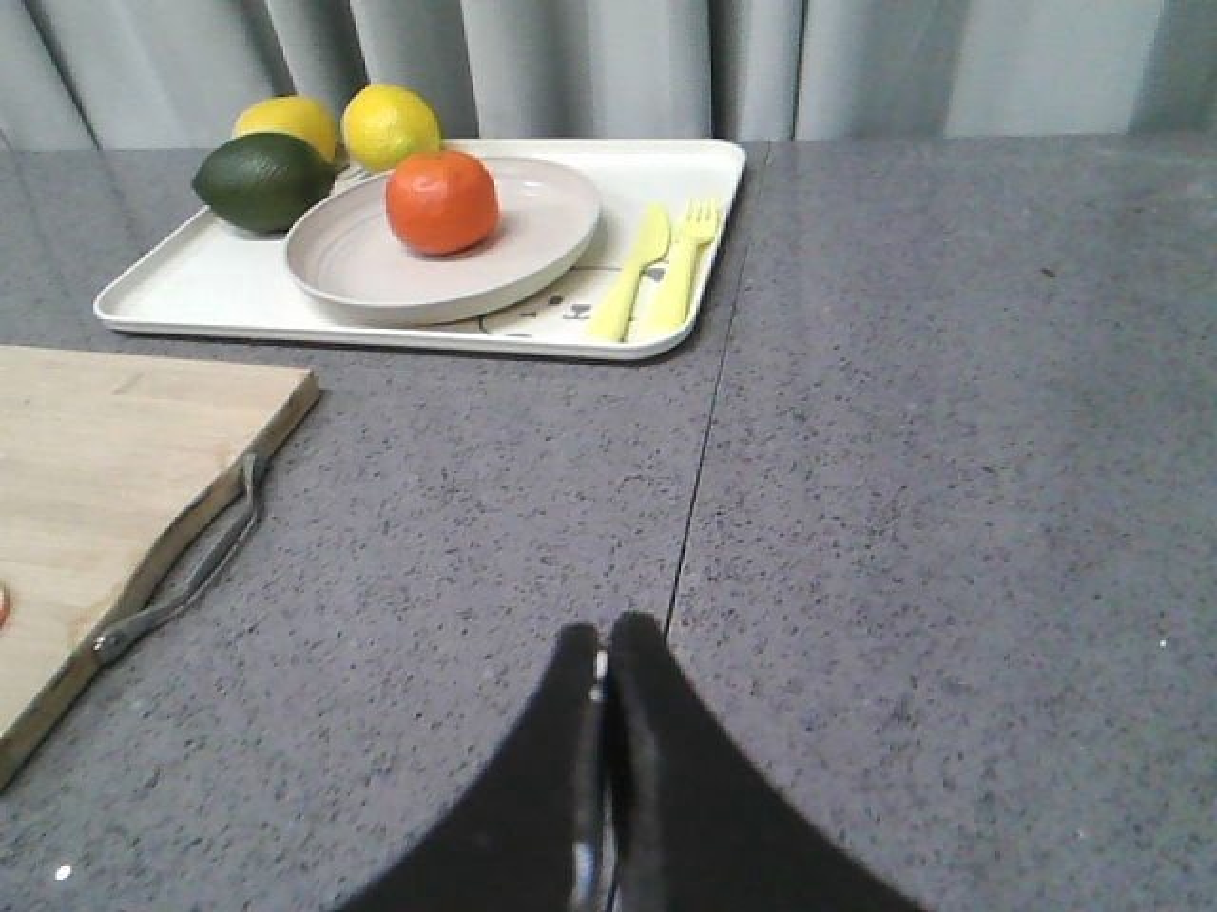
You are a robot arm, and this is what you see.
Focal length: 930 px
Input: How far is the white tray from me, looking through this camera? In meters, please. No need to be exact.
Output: Roughly 0.61m from the viewpoint.
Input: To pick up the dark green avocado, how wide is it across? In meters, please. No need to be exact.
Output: Roughly 0.07m.
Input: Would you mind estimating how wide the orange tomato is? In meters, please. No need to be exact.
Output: Best guess: 0.07m.
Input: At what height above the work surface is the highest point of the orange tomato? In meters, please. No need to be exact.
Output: It reaches 0.06m.
